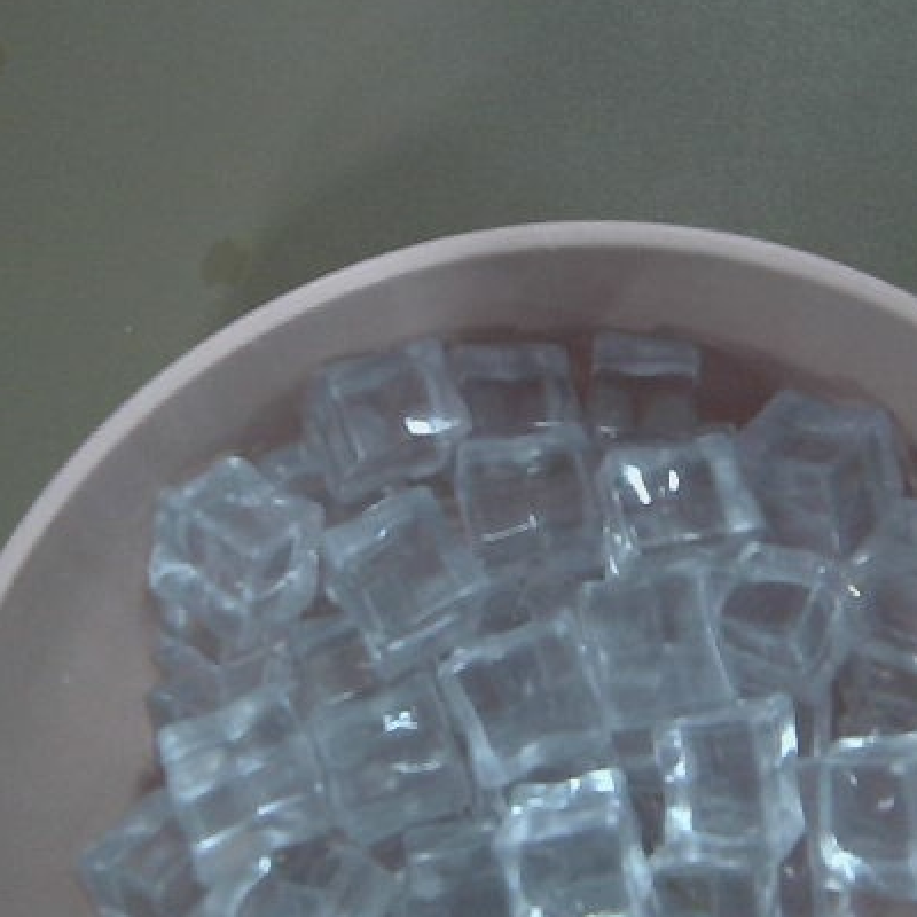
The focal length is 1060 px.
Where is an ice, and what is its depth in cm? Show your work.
Position in the image: (821, 464)
Edges: (741, 458), (900, 491)
Apparent span = sqrt((900 - 741)**2 + (491 - 458)**2) = 162 px
Actual span ~ 2.8 cm
Distance from the camera = focal length * actual span / apparent span = 1060 * 2.8 / 162 = 18.3 cm
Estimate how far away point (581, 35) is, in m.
0.247
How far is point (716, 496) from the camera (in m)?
0.188
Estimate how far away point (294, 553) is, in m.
0.193
